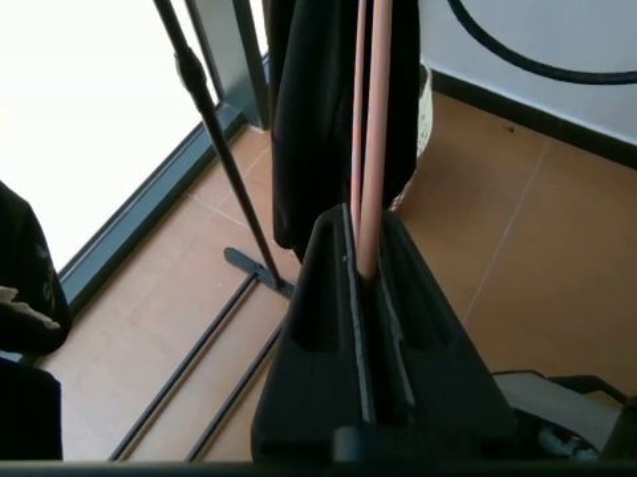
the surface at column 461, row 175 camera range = 5 ft.
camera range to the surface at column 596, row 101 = 4 ft.
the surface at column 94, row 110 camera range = 4 ft.
